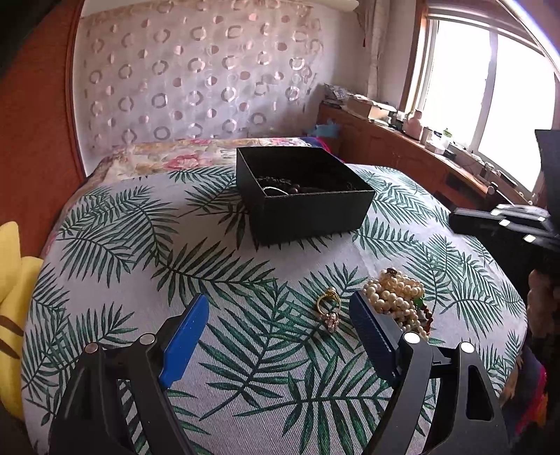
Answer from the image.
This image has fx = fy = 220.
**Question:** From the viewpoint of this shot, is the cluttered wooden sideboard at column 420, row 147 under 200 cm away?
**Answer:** Yes

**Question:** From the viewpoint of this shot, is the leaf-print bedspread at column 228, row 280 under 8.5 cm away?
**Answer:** No

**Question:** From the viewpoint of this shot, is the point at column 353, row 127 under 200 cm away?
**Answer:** Yes

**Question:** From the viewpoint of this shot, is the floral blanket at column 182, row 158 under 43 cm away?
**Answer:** No

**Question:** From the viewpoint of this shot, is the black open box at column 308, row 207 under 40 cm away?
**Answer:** Yes

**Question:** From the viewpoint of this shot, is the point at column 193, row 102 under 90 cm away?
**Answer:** No

